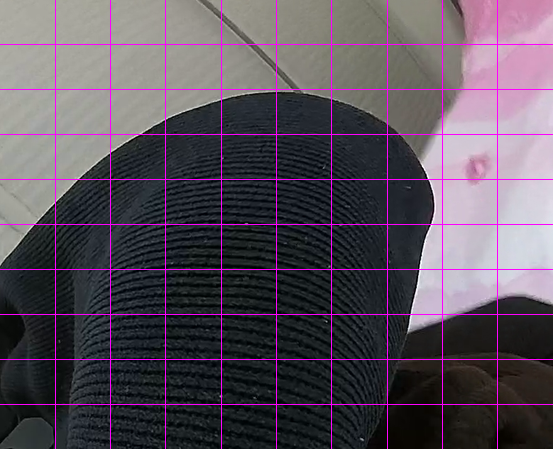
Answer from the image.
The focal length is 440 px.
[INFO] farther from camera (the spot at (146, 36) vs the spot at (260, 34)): The spot at (260, 34)
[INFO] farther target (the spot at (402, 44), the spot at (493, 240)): The spot at (402, 44)
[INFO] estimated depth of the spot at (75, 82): 0.94 meters
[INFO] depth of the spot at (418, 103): 1.71 meters
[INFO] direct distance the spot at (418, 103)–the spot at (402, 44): 0.30 meters
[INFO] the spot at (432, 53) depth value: 1.76 meters
